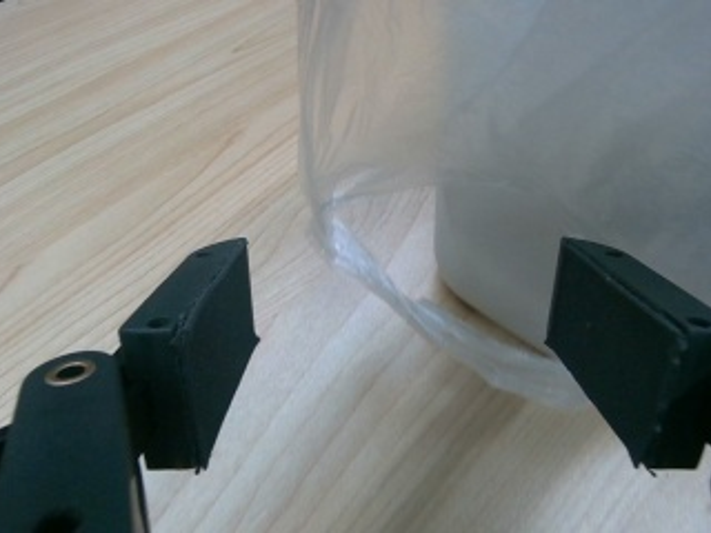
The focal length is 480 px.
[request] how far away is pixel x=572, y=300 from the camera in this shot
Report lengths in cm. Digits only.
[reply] 9.9
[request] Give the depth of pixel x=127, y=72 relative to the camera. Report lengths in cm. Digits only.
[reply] 27.4
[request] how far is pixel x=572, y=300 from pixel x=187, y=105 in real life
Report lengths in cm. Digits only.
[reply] 22.3
